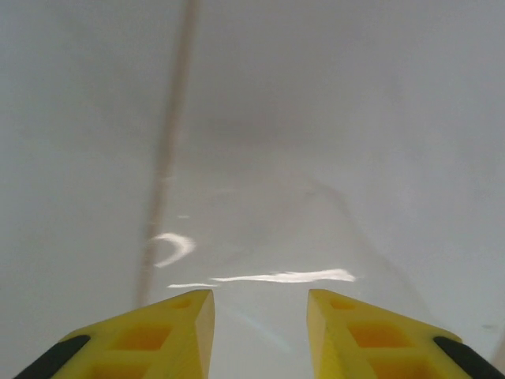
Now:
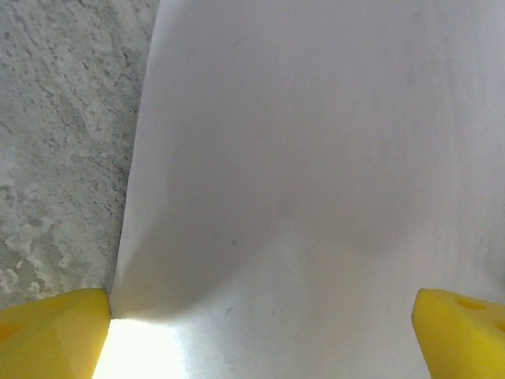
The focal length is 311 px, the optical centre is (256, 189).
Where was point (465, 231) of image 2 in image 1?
[28, 133]
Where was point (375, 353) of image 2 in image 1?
[35, 262]
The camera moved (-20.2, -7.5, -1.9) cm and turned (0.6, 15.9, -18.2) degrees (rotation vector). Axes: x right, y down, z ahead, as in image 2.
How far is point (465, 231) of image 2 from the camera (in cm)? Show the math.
Match in image 1: (28, 133)
Lens distortion: small
Without the rotation = (28, 133) rotated by (-0.6, -15.9, 18.2) degrees = (-99, 16)
Shift in x = -99 − 465 = -564 px
Pixels from centre = -99 − 256 = -355 px
Depth = (focal length × move right − pixels from centre × move ahead) / shift = (311 × (-20.2) − (-355) × (-1.9)) / (-564) = (-6282.2 − 674.5) / (-564) = -6956.7 / (-564) = 12.3 cm
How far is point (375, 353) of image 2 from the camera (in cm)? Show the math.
Match in image 1: (35, 262)
Lens distortion: small
Without the rotation = (35, 262) rotated by (-0.6, -15.9, 18.2) degrees = (-150, 177)
Shift in x = -150 − 375 = -525 px
Pixels from centre = -150 − 256 = -406 px
Depth = (focal length × move right − pixels from centre × move ahead) / shift = (311 × (-20.2) − (-406) × (-1.9)) / (-525) = (-6282.2 − 771.4) / (-525) = -7053.6 / (-525) = 13.4 cm
